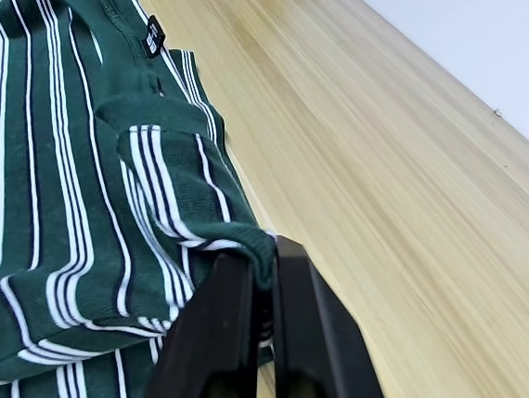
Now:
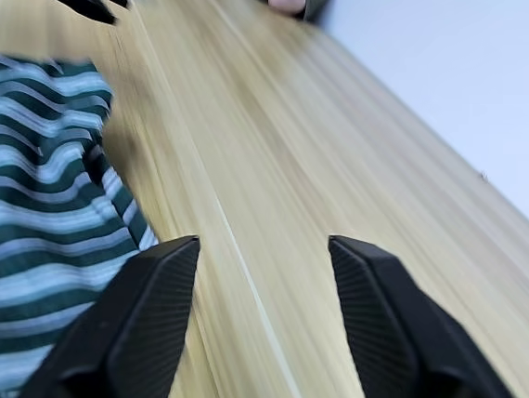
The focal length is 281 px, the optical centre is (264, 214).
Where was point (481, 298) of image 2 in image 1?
[489, 222]
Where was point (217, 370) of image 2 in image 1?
hidden
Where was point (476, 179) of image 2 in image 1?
[490, 116]
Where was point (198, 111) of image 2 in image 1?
[196, 51]
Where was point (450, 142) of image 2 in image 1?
[463, 80]
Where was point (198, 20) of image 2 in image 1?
out of view
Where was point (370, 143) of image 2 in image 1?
[377, 82]
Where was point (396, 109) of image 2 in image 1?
[405, 49]
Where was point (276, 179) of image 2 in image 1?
[278, 113]
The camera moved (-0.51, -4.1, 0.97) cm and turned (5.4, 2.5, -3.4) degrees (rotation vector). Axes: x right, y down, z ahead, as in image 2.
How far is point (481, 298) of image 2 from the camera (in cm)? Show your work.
In image 1: (489, 222)
Lens distortion: small
With the camera's turn undone = (489, 222) rotated by (-5.4, -2.5, 3.4) degrees = (470, 261)
Shift in y = 261 - 298 = -37 px
Pixels from centre = 261 - 214 = 47 px
Depth = (focal length * move down - pixels from centre * move ahead) / shift = (281 * (-4.1) - 47 * 0.97) / (-37) = (-1152.1 - 45.59) / (-37) = -1197.69 / (-37) = 32.4 cm
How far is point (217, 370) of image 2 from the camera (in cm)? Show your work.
In image 1: hidden, so can't triangulate
Estimated depth: about 16.2 cm
